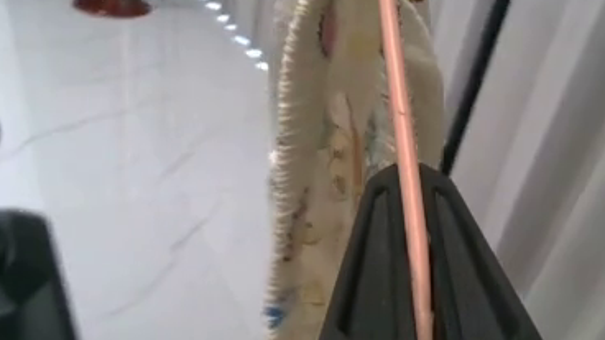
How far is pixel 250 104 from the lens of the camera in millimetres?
2296

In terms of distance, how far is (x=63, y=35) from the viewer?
8.892 feet

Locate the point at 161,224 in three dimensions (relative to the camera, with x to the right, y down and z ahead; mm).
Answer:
(-413, 163, 1635)

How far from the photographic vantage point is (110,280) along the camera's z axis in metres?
1.44

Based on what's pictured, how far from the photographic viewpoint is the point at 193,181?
1825 mm

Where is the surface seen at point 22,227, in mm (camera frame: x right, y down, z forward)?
(-247, 52, 498)

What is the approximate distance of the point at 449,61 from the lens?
3.985ft

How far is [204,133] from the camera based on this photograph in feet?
6.82

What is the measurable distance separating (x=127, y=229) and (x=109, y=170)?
31.5cm

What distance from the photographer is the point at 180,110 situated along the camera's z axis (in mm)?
2205

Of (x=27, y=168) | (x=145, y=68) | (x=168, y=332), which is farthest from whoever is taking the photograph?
(x=145, y=68)

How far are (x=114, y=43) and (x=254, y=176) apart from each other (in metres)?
1.25

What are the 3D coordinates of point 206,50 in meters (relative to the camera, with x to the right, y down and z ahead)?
(-0.461, -0.588, 2.703)

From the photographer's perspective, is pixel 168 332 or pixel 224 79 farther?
pixel 224 79

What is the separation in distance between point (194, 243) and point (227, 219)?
0.468 ft

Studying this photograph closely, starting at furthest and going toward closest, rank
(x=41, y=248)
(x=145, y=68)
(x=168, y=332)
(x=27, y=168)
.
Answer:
(x=145, y=68) → (x=27, y=168) → (x=168, y=332) → (x=41, y=248)

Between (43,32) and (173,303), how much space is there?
1896 mm

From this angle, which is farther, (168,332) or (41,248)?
(168,332)

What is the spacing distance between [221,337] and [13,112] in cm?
130.4

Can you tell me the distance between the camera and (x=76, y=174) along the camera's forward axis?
1.80 meters

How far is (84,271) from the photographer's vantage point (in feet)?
4.78

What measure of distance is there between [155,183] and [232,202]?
0.27 meters
